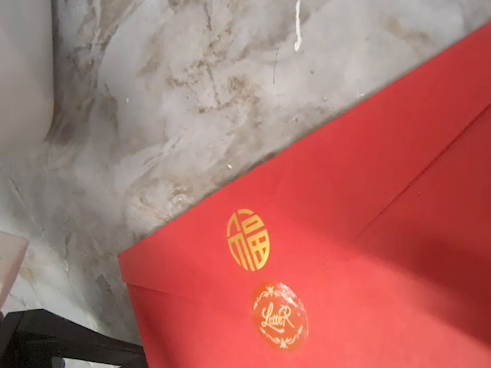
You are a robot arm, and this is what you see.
(1) Wiping the photo from its left edge toward its right edge, which gets reached sooner, the red envelope at (396, 253) or the round seal at (280, 312)?
Options: the red envelope | the round seal
Solution: the round seal
(2) If this image were rotated a full 360 degrees, on which side of the red envelope at (396, 253) would the round seal at (280, 312) be, right or left?
Options: left | right
Solution: left
